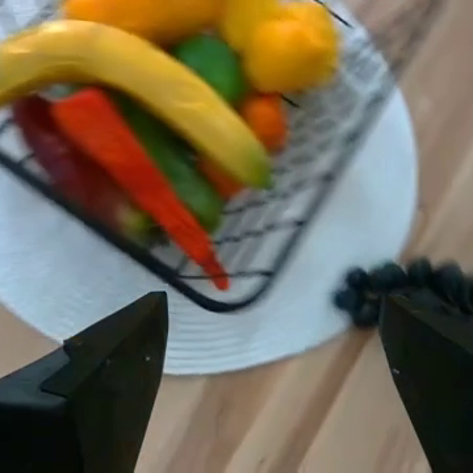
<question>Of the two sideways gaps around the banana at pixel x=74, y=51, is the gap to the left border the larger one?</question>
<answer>No</answer>
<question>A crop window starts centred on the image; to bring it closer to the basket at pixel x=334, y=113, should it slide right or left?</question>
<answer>Right</answer>
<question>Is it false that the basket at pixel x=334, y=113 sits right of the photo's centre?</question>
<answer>No</answer>
